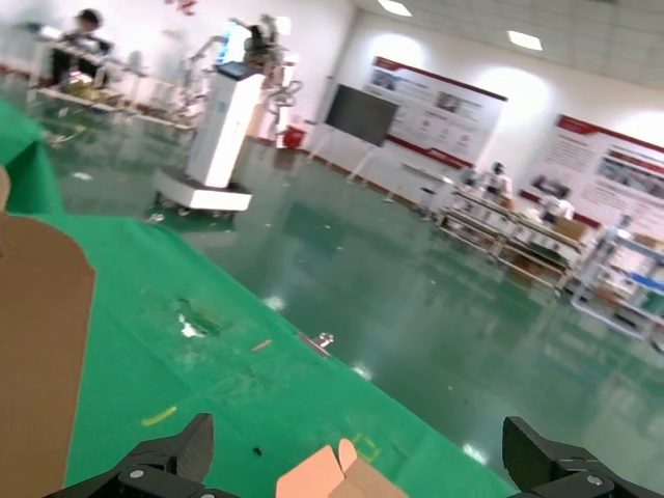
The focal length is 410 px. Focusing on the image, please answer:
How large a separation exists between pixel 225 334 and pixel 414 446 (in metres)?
0.352

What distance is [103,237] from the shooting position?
0.832 m

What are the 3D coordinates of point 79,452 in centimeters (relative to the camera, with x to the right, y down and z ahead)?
(-25.9, 20.5, 40.8)

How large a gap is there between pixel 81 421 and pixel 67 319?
270 mm

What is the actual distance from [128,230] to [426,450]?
0.749 m

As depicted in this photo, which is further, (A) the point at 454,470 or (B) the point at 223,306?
(B) the point at 223,306

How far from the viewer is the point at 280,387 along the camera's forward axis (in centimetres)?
62.2

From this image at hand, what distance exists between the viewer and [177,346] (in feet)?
2.017

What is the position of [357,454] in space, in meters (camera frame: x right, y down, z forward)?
(0.032, 0.280, 0.557)

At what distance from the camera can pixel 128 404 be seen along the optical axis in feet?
1.593

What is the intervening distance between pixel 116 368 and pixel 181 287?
0.252m

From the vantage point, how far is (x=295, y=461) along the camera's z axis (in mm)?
508

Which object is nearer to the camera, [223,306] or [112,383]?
[112,383]

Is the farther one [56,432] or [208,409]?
[208,409]

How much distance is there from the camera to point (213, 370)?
1.954 ft

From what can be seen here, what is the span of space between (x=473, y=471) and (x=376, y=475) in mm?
181

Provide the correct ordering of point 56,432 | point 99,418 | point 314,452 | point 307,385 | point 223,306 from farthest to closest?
point 223,306 > point 307,385 > point 314,452 > point 99,418 > point 56,432

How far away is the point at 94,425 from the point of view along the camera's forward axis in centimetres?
44.2

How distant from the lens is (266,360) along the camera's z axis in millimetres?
667

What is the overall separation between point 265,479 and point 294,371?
0.214m

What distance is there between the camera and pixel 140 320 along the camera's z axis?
0.635 metres

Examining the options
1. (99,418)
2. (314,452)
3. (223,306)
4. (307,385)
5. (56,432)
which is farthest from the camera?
(223,306)

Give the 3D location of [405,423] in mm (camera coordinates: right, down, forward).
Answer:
(115, 280, 658)
